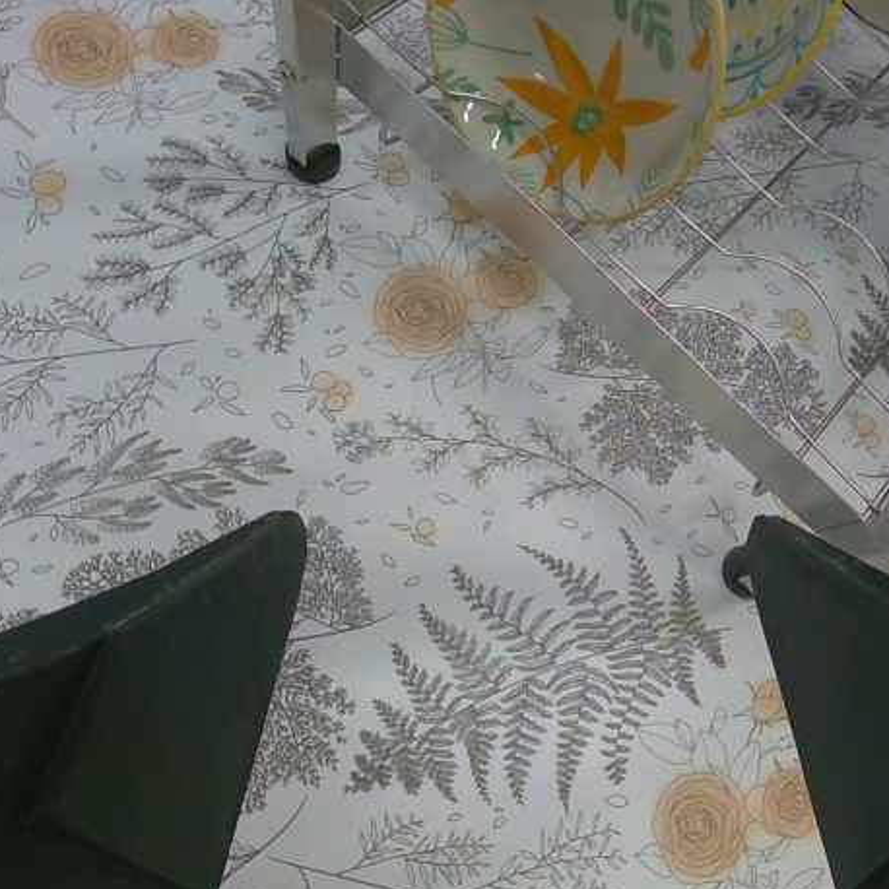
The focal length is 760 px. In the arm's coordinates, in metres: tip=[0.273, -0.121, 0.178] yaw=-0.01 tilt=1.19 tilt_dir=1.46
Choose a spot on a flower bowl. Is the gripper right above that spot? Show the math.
Flower bowl: at (579, 74)
Going straight down, the gripper lands at: (429, 602)
Error right in the picture ≈ 0.043 m
Error up in the picture ≈ 0.204 m
Picture right, in the arm's axes = (cos(yaw), sin(yaw)) = (cos(-0.01), sin(-0.01)) = (1.000, -0.010)
Picture up, in the arm's axes = (-sin(yaw), cos(yaw)) = (0.010, 1.000)
Move = error right × picture right + error up × picture up = 0.043 × (1.000, -0.010) + 0.204 × (0.010, 1.000) = (0.045, 0.204) m
Goal = tip + move = (0.273, -0.121) + (0.045, 0.204) = (0.318, 0.083) m
Length of the move = √(0.045² + 0.204²) = 0.209 m
Lined up (within 0.02 m)? 0.209 ≥ 0.02, so no
